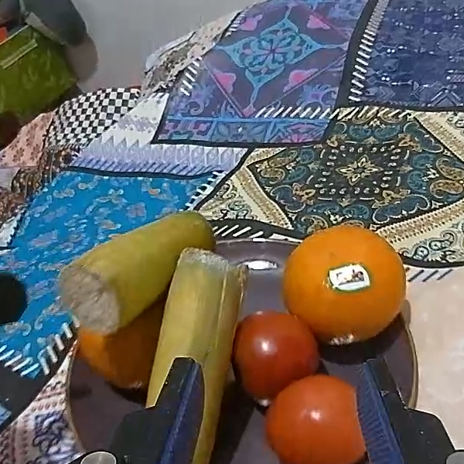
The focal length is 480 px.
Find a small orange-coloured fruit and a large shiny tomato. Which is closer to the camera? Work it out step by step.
Small orange-coloured fruit: at (343, 281), depth ~ 23.7 cm
Large shiny tomato: at (313, 435), depth ~ 19.5 cm
Compare the depths: 19.5 < 23.7
Closer to the camera: large shiny tomato
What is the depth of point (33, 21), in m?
1.32
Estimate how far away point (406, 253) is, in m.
0.32
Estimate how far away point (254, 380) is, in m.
0.23
